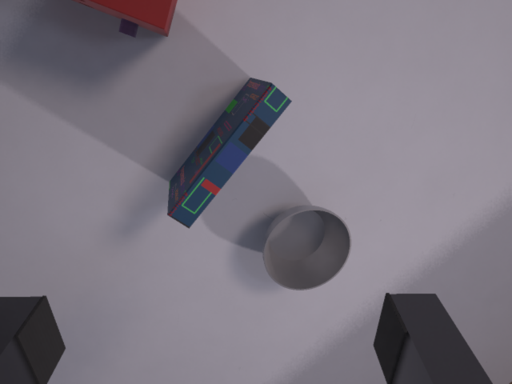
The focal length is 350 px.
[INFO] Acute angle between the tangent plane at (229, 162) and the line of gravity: 90°
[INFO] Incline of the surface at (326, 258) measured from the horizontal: 66°
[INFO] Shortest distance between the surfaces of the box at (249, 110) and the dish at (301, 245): 6 cm
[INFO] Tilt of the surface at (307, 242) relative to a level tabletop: 0°
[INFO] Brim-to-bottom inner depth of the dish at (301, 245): 3 cm
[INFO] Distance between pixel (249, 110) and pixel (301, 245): 14 cm
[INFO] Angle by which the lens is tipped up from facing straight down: 24°
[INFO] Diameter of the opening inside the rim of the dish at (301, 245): 7 cm
